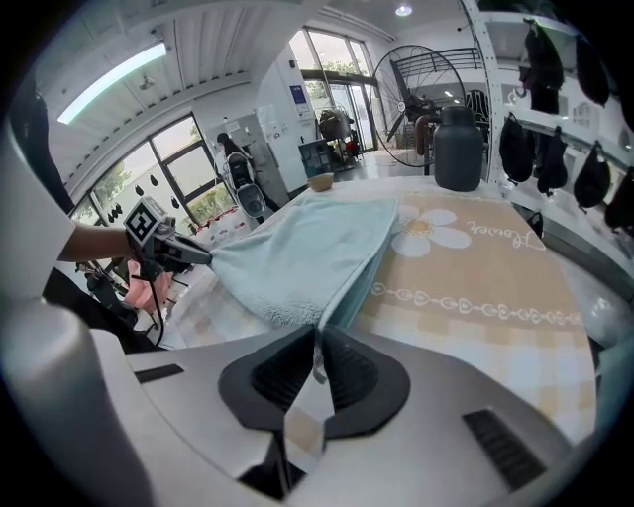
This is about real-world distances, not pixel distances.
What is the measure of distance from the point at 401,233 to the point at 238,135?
9.640 feet

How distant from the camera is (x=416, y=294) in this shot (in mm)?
154

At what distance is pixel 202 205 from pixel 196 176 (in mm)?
595

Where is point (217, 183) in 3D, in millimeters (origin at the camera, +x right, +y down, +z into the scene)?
(-2104, -1396, 2554)

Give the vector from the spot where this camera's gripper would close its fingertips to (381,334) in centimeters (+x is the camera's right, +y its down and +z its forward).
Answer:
(7.0, 3.1, 2.8)

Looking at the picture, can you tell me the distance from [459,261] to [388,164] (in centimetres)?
310.7

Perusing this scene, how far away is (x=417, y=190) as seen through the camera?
0.358m

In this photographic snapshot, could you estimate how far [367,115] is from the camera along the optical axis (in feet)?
12.491

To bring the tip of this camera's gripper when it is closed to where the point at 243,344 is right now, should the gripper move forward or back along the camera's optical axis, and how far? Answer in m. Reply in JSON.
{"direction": "back", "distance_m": 0.035}

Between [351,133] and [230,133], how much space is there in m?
3.004

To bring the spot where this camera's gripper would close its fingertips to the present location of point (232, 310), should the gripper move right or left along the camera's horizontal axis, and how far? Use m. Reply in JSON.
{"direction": "left", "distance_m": 0.134}

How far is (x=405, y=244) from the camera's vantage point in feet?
0.729

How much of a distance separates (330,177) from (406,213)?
0.355 m

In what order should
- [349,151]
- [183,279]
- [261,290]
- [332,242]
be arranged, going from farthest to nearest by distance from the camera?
[349,151], [183,279], [332,242], [261,290]

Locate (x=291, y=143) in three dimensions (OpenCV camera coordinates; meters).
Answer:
(-0.550, -2.115, 2.504)

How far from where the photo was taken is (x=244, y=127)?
75.49 inches

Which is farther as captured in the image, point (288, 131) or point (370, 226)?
point (288, 131)

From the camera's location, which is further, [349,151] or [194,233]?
[349,151]

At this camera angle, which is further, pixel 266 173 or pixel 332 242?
pixel 266 173

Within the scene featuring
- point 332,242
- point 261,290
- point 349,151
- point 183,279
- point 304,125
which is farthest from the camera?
point 349,151

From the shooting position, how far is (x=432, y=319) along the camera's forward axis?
126mm

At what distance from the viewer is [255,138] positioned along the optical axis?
2099 millimetres

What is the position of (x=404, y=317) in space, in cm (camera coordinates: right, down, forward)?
(9.0, 7.0, 14.0)

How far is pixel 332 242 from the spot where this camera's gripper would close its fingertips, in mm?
135

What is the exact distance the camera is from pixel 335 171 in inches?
123.75

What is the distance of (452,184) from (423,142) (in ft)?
0.465

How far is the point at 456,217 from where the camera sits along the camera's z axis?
0.760ft
